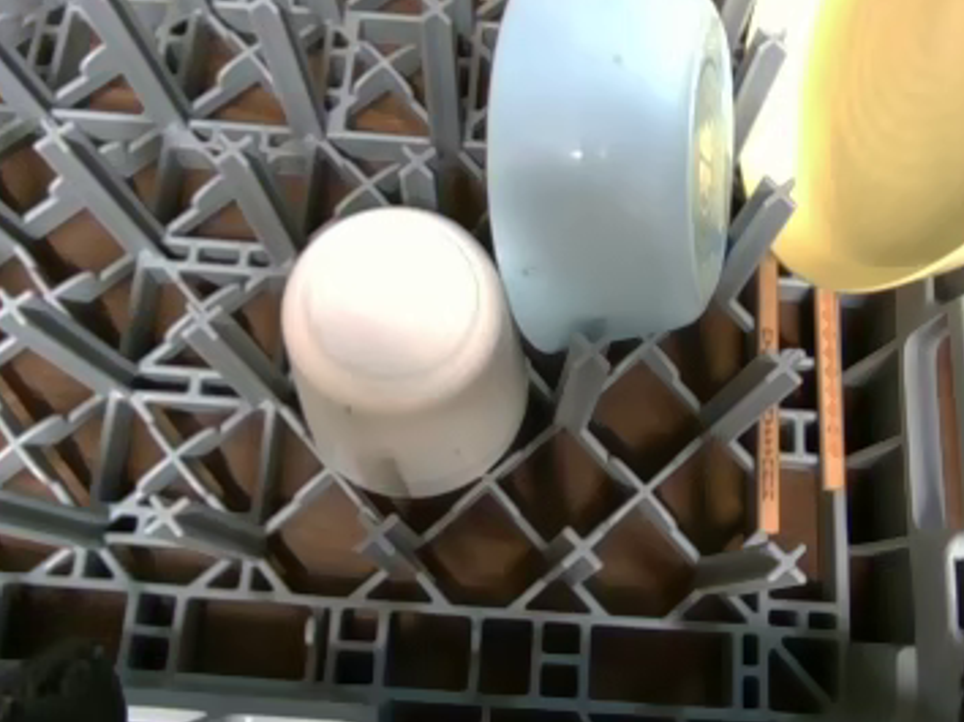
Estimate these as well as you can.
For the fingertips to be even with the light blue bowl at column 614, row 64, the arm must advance 163 millimetres.
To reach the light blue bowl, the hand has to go right.
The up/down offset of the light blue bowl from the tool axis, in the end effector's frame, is 43 millimetres up.
